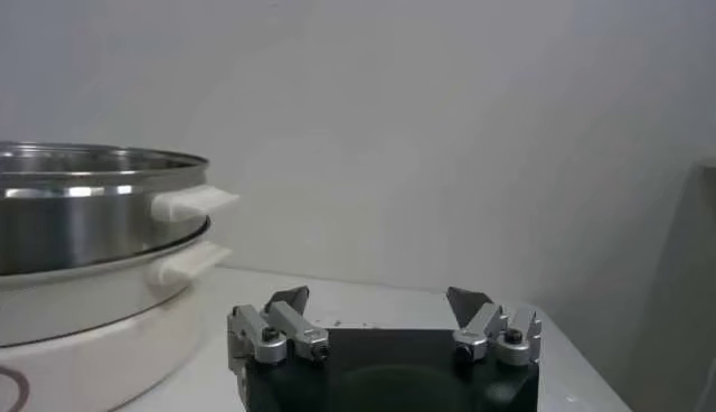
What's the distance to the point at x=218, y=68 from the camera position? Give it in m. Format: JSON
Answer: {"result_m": 0.634}
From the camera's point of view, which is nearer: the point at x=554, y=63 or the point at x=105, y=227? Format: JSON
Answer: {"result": "point at x=105, y=227"}
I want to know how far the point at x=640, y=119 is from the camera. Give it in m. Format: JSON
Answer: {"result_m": 0.567}
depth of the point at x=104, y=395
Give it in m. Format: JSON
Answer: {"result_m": 0.312}
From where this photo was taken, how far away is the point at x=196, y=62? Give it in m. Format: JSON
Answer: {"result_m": 0.637}
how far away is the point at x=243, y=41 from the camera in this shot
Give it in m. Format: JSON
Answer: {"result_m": 0.623}
